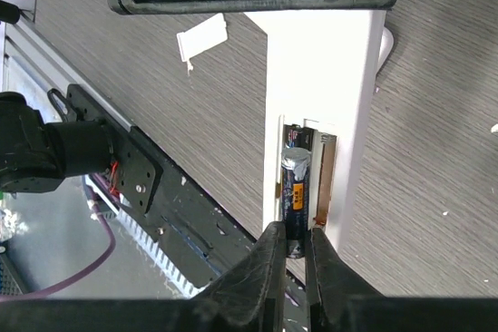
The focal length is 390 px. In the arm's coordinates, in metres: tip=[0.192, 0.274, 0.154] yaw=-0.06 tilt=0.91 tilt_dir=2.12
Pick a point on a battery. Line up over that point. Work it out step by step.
Battery: at (295, 156)
Where the gripper would land: (424, 183)
Gap right in the picture ≈ 0.004 m
Gap up in the picture ≈ 0.029 m
Picture right, in the arm's axes = (cos(yaw), sin(yaw)) = (cos(-0.06), sin(-0.06)) = (0.998, -0.060)
Picture up, in the arm's axes = (-sin(yaw), cos(yaw)) = (0.060, 0.998)
Move = gap right · picture right + gap up · picture up = 0.004 · (0.998, -0.060) + 0.029 · (0.060, 0.998) = (0.006, 0.029) m
New position = tip + move = (0.192, 0.274) + (0.006, 0.029) = (0.198, 0.303) m
Distance to move = √(0.006² + 0.029²) = 0.030 m
Lined up to begin with (within 0.02 m)? 0.030 ≥ 0.02, so no
